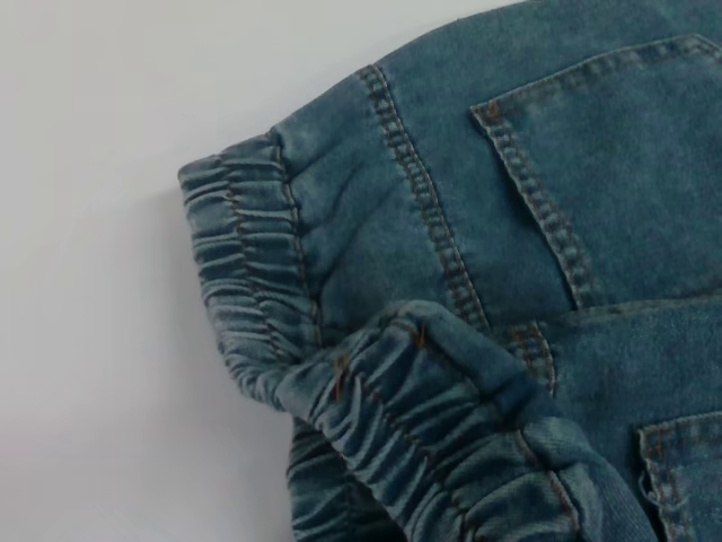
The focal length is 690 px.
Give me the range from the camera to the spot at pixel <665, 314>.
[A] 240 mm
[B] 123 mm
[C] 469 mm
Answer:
[A]
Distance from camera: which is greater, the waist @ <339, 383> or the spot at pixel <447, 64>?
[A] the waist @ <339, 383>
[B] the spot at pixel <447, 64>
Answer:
[B]
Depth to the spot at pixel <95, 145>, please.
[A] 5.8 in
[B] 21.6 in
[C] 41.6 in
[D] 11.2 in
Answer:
[D]
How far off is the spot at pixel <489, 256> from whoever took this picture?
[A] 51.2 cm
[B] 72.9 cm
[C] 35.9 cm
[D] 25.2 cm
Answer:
[D]
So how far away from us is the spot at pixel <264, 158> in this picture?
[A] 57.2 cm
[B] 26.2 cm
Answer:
[B]
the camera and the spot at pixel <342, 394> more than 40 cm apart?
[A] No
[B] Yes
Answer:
[A]
